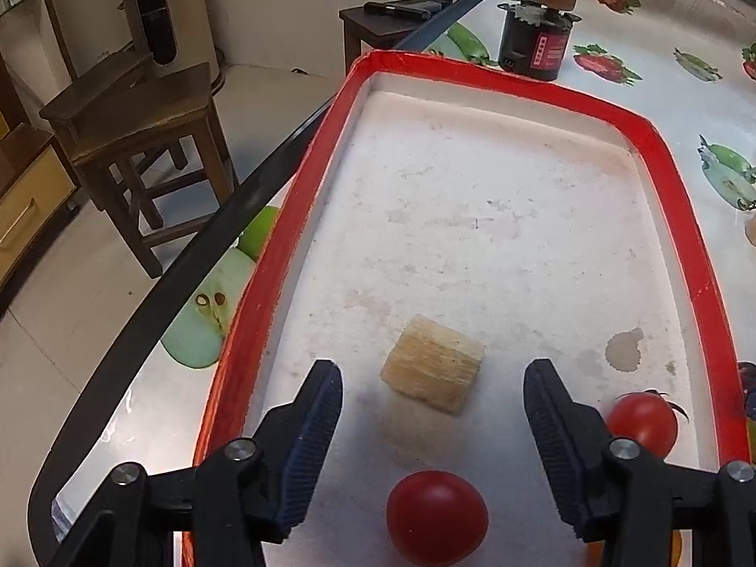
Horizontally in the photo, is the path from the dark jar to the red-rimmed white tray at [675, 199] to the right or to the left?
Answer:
right
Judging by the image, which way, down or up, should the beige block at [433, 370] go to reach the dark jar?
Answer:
up
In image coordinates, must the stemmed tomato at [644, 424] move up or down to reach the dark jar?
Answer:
up
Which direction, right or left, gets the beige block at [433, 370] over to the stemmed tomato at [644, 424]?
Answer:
right
